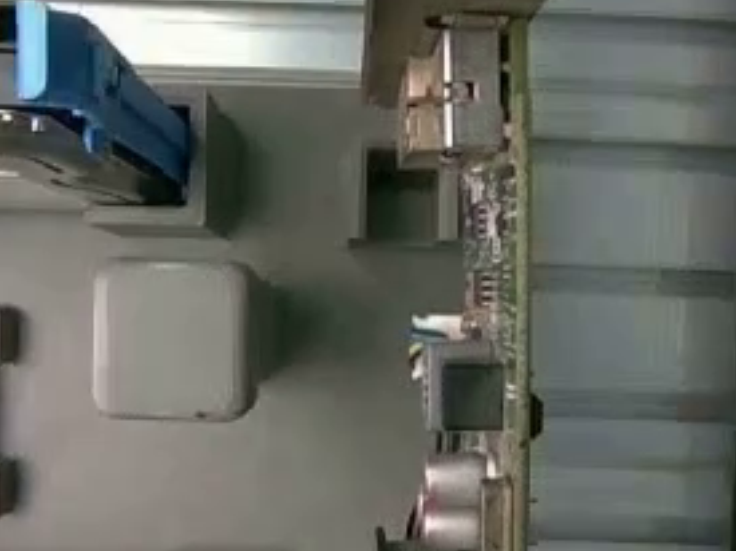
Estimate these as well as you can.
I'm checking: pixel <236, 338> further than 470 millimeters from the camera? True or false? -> False.
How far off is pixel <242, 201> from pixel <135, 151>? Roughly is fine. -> 93 millimeters.
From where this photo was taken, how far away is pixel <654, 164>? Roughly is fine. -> 334 millimeters.
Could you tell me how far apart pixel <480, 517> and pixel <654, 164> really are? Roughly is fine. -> 223 millimeters.
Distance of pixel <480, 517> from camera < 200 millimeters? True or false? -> True.
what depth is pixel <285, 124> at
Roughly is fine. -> 332 millimeters.
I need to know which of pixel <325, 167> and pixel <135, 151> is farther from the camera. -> Pixel <325, 167>.
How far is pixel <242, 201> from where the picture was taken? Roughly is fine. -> 331 millimeters.
